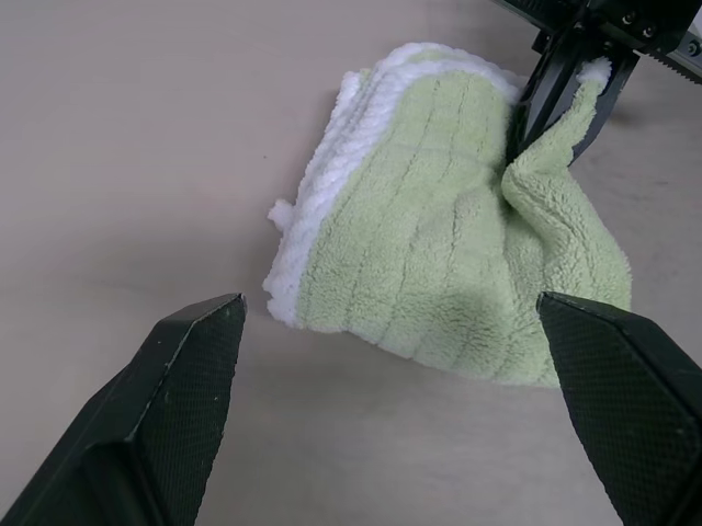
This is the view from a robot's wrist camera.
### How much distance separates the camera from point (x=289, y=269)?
138 millimetres

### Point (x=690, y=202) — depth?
201 millimetres

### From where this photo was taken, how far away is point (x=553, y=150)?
167 millimetres

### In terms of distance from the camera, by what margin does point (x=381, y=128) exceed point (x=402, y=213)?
26 millimetres

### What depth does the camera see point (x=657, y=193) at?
203 millimetres

